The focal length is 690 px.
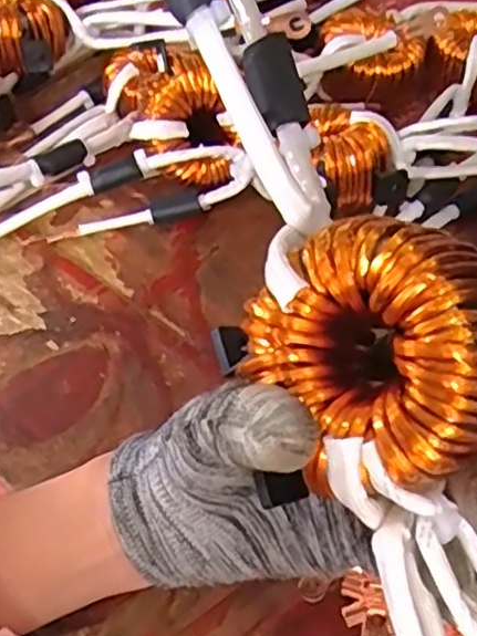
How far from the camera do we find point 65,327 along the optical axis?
0.40m

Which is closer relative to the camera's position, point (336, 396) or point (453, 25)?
point (336, 396)

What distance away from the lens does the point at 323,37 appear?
19.15 inches

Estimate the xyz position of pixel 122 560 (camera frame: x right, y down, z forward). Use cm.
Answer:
(-4.4, 9.2, 26.1)

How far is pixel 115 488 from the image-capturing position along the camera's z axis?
253 mm

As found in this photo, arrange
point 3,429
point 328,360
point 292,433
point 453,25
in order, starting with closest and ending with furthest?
1. point 292,433
2. point 328,360
3. point 3,429
4. point 453,25

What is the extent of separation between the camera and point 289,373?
0.20 metres

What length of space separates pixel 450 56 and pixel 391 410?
384 millimetres

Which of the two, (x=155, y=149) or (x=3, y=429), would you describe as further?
(x=155, y=149)

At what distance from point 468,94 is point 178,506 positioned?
378 millimetres

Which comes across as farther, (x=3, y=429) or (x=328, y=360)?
(x=3, y=429)

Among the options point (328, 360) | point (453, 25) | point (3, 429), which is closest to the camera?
point (328, 360)

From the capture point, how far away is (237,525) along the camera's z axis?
0.786 feet

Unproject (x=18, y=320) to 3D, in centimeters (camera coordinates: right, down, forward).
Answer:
(-12.6, 0.1, 40.1)

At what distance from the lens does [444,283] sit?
16.9 cm

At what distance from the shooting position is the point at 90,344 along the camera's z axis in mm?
386

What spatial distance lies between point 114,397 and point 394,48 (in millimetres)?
304

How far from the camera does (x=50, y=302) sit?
407 mm

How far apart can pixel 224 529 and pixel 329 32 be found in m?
0.38

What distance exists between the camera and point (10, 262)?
0.43 metres

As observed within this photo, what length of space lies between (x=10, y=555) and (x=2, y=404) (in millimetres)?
124

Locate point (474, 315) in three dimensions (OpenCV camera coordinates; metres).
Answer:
(0.058, -0.001, 0.168)

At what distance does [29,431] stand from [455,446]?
0.798 ft
